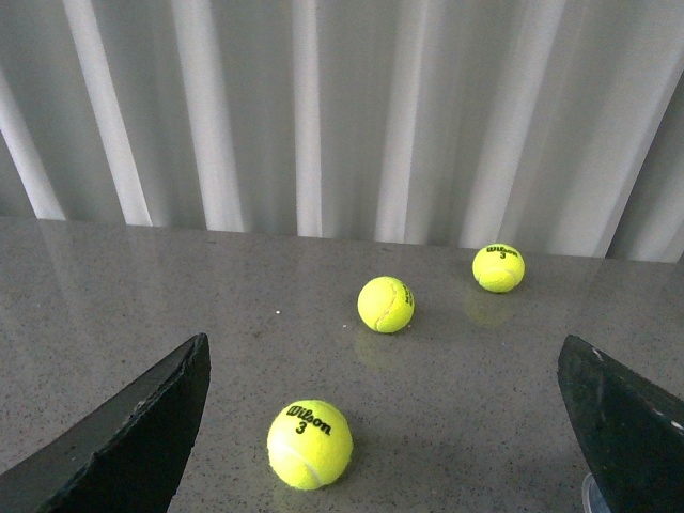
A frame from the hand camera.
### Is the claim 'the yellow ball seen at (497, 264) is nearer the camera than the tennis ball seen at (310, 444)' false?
yes

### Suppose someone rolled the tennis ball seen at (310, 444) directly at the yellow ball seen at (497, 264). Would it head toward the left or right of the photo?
right

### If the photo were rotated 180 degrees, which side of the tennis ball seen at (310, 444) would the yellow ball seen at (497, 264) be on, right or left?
left

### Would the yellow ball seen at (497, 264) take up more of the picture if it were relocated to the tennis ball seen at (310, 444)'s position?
yes

